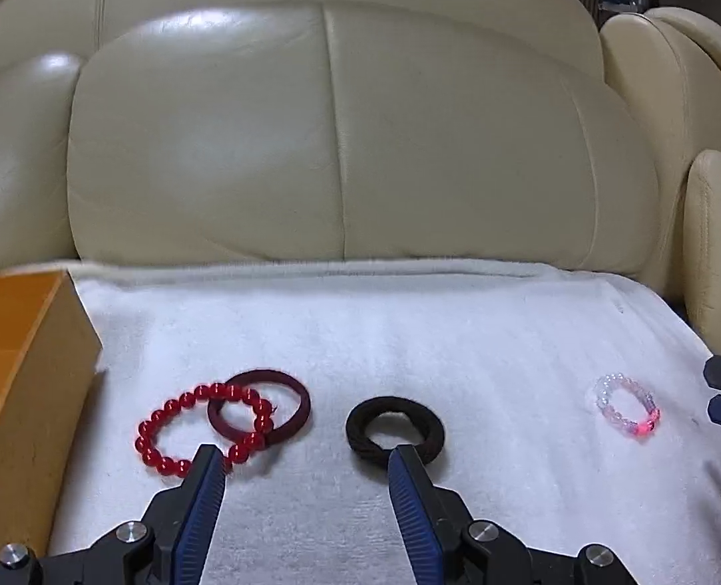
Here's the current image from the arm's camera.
Depth estimate for the big cream leather sofa near (323, 133), please. If something is missing from the image, reply N/A.

12.0 in

What is the distance between the camera and the point at (652, 397)?

9.8 in

Find the white fluffy towel and give the pixel. If something is missing from the image, reply N/A.

(370, 332)

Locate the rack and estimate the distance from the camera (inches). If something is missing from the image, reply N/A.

N/A

